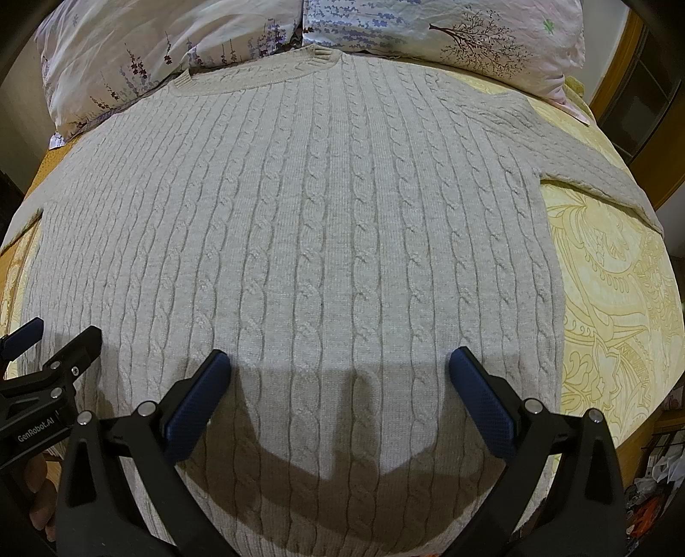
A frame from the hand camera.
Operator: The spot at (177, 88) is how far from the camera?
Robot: 209 mm
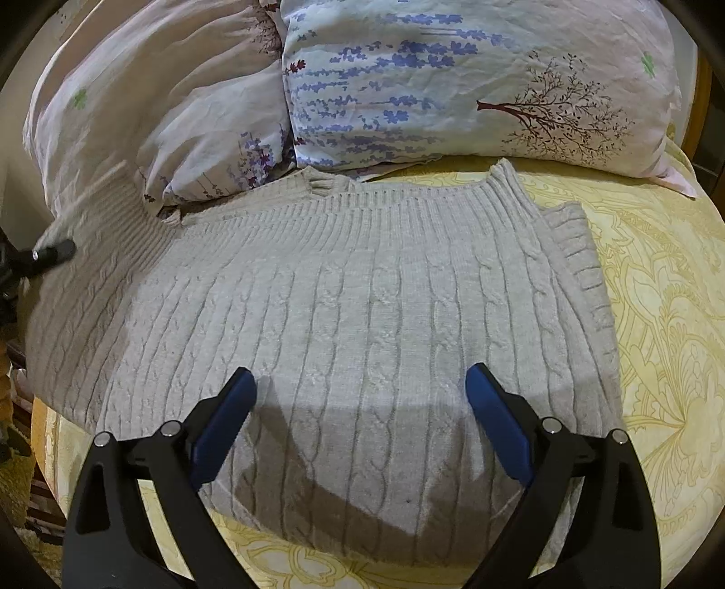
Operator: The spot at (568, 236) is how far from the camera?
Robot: 117 mm
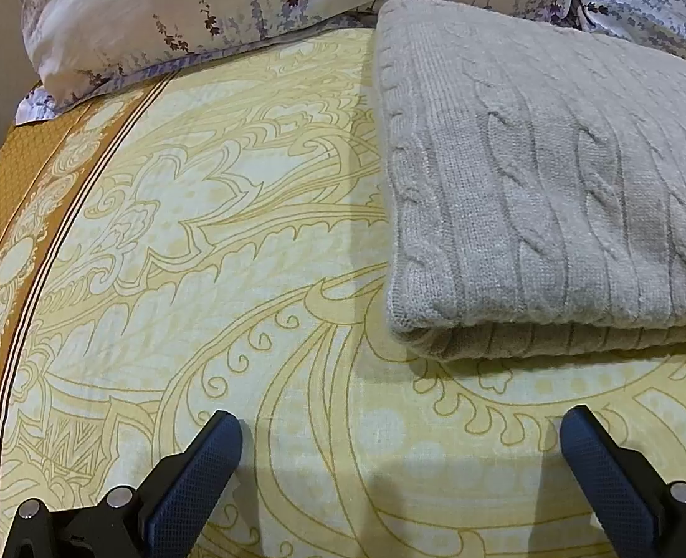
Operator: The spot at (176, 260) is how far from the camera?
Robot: 149 mm
